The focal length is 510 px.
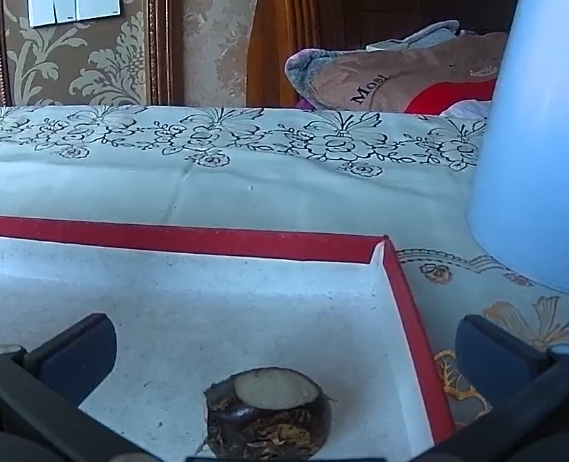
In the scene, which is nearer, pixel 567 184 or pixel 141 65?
pixel 567 184

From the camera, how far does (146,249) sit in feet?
0.822

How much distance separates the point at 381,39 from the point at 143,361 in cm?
125.1

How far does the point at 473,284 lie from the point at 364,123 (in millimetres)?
273

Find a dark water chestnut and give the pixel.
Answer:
(268,413)

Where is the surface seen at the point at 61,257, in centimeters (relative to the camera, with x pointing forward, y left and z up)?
(25.2, 11.6, -1.5)

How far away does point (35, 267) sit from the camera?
25.4 centimetres

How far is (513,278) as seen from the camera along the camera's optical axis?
285mm

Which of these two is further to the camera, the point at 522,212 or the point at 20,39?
the point at 20,39

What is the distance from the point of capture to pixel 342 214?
343mm

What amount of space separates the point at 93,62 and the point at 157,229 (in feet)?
2.468

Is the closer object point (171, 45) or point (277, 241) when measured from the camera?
point (277, 241)

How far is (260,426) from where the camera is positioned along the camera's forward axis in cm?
15.2

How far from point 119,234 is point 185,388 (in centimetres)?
8.9

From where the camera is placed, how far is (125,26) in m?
0.888

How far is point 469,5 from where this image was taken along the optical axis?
62.49 inches

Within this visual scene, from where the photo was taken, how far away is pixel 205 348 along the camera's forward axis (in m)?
0.224

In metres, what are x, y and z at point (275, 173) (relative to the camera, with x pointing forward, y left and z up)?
(0.394, 0.007, 0.044)
